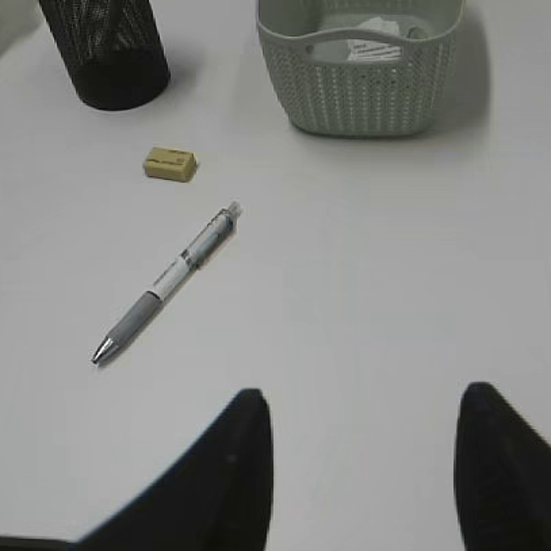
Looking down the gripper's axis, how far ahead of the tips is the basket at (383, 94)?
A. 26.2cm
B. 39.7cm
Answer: B
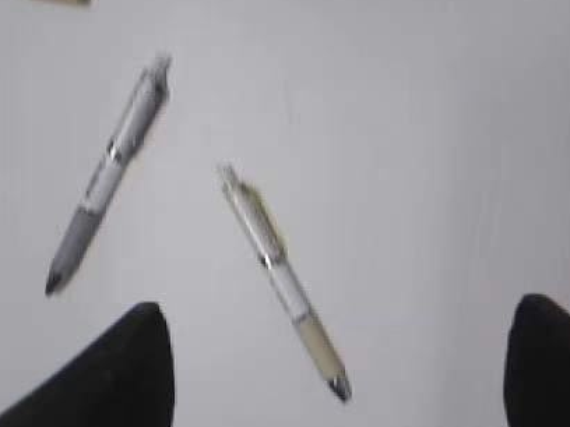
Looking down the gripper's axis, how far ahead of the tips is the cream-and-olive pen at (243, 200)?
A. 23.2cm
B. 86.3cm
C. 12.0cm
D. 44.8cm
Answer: A
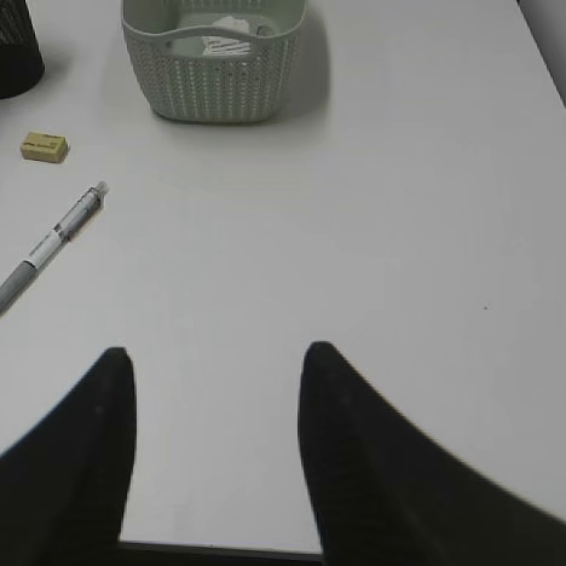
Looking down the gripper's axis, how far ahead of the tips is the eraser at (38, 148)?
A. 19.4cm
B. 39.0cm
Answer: B
